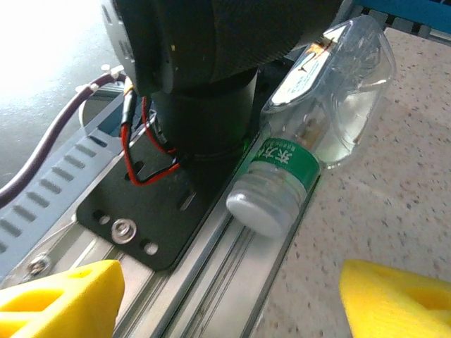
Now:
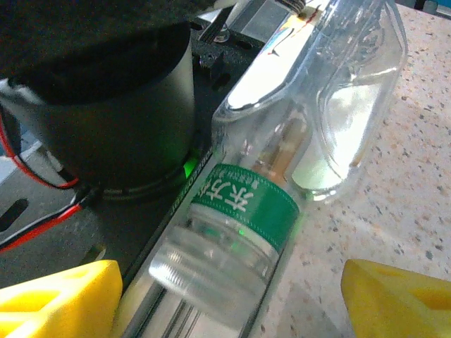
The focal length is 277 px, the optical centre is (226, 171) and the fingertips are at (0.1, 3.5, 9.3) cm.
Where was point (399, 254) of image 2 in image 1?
[387, 205]
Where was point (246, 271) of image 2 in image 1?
[289, 197]
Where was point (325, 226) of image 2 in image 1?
[336, 185]
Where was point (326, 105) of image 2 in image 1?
[338, 104]
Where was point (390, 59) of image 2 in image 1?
[383, 73]
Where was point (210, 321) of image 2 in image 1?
[262, 237]
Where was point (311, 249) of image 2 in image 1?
[327, 199]
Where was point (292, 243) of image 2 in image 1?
[314, 195]
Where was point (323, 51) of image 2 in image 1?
[336, 67]
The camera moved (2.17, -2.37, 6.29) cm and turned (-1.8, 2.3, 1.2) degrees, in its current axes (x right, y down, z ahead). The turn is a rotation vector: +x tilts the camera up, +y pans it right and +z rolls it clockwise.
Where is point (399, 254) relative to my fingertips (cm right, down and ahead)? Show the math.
In image 1: (387, 205)
Lens distortion: small
With the camera's turn undone = (387, 205) rotated by (1.8, -2.3, -1.2) degrees = (373, 192)
Disparity in y = 192 - 254 = -62 px
Pixels from centre = 192 - 171 = 21 px
Depth = (focal length × move down - pixels from centre × move ahead) / disparity = (277 × (-2.37) - 21 × 6.29) / (-62) = (-656.49 - 132.09) / (-62) = -788.58 / (-62) = 12.7 cm
Right of the camera = (x - centre x) × depth / focal length = (399 - 226) × 12.7 / 277 = 7.9 cm
Down from the camera = (y - centre y) × depth / focal length = (254 - 171) × 12.7 / 277 = 3.8 cm
Offset = (right, down, depth) - fingertips = (7.9, 3.8, 12.7) - (0.1, 3.5, 9.3) = (7.8, 0.3, 3.4) cm
Would the fingertips close on that exact spot? no
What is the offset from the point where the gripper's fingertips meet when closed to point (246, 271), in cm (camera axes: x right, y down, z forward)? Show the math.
In image 1: (289, 197)
Lens distortion: small
With the camera's turn undone = (289, 197) rotated by (1.8, -2.3, -1.2) degrees = (278, 187)
Disparity in y = 187 - 271 = -84 px
Pixels from centre = 187 - 171 = 16 px
Depth = (focal length × move down - pixels from centre × move ahead) / disparity = (277 × (-2.37) - 16 × 6.29) / (-84) = (-656.49 - 100.64) / (-84) = -757.13 / (-84) = 9.0 cm
Right of the camera = (x - centre x) × depth / focal length = (246 - 226) × 9.0 / 277 = 0.6 cm
Down from the camera = (y - centre y) × depth / focal length = (271 - 171) × 9.0 / 277 = 3.2 cm
Offset = (right, down, depth) - fingertips = (0.6, 3.2, 9.0) - (0.1, 3.5, 9.3) = (0.5, -0.3, -0.3) cm
Would the fingertips close on that exact spot? yes
